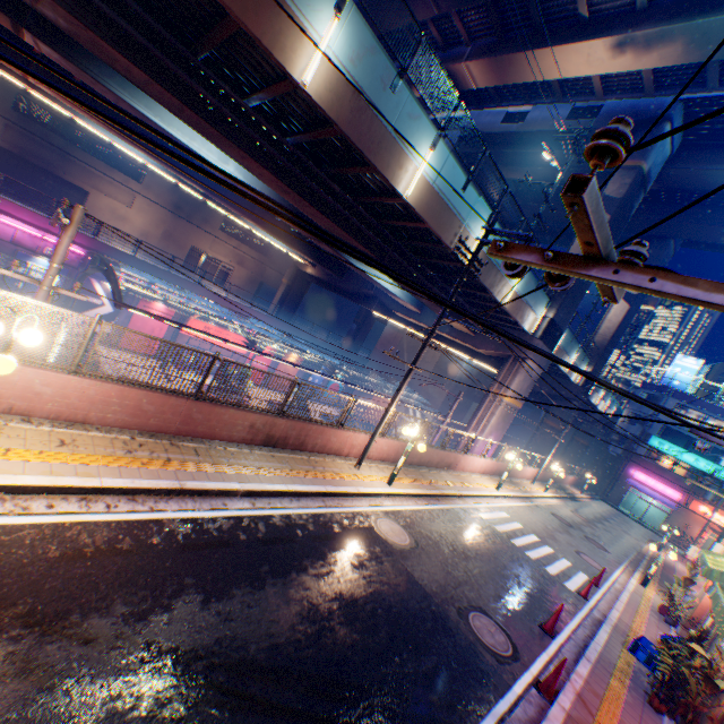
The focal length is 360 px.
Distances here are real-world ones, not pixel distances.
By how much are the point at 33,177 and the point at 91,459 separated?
155ft

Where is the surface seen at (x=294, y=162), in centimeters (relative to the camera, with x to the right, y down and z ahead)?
(-254, -753, 1366)

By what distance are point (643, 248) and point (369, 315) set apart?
54.1 m

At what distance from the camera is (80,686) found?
12.5ft

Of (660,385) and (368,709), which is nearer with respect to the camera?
(368,709)

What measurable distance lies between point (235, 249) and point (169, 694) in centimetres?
5298

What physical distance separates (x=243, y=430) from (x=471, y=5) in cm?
2573

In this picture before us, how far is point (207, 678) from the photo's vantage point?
177 inches

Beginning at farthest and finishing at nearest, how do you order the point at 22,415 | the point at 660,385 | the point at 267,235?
the point at 660,385, the point at 267,235, the point at 22,415

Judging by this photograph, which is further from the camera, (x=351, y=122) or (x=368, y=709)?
(x=351, y=122)

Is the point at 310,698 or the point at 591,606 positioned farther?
the point at 591,606

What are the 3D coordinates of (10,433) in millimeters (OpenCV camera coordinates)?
(-6083, 1244, 6270)

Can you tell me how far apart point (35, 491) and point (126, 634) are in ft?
9.11

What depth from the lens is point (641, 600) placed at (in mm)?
15250

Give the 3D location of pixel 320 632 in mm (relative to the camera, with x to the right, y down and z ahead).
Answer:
(-677, 4444, 5938)

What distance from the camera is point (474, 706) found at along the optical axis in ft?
20.1

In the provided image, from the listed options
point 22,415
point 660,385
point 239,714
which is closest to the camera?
point 239,714

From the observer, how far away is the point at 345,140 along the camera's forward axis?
11.9 metres

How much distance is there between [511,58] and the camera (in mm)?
21922

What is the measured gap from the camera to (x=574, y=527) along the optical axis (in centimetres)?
2256

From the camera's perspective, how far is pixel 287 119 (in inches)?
481

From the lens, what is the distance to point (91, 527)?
5.61 metres

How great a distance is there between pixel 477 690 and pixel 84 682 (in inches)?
244
